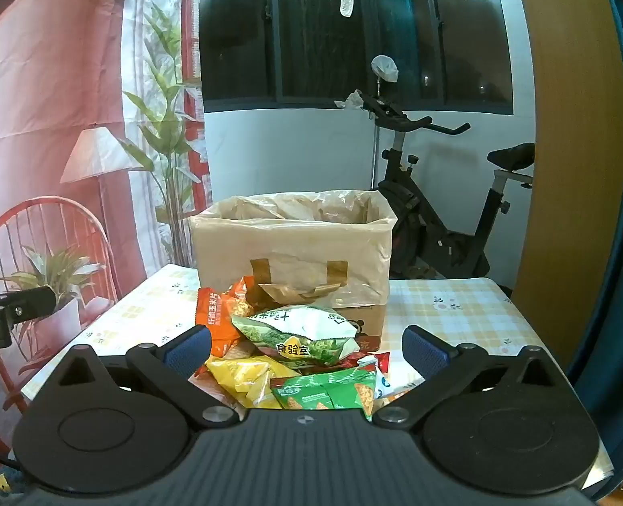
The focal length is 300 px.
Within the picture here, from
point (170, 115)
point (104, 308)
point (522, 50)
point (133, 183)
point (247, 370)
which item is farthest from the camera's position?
point (522, 50)

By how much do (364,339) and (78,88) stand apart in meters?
0.796

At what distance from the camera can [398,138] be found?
4.473ft

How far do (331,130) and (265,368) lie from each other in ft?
4.997

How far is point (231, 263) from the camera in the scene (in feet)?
1.415

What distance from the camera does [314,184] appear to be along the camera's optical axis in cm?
162.6

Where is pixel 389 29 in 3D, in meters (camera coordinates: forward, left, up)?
(1.598, -0.549, 1.543)

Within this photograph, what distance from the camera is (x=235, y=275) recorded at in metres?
0.439

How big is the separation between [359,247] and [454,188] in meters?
1.297

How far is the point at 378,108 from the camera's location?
132.8cm

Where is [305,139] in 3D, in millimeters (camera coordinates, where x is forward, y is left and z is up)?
(1527, 28, 603)

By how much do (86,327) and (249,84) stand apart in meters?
1.396

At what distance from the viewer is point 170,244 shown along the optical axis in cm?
87.2

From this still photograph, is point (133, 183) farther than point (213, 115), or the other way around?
point (213, 115)

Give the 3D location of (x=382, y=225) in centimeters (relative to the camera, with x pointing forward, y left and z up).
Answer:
(38.6, -9.3, 3.6)

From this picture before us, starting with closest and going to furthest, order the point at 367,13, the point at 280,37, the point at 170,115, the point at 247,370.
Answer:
the point at 247,370 < the point at 170,115 < the point at 280,37 < the point at 367,13

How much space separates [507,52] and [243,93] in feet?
4.539

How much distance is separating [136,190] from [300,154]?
3.253ft

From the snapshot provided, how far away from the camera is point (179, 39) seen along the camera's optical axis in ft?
2.405

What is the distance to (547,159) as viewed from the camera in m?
0.591

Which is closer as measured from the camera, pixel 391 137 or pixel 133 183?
pixel 133 183

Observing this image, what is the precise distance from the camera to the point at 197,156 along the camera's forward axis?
3.092 feet

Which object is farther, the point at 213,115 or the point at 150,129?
the point at 213,115
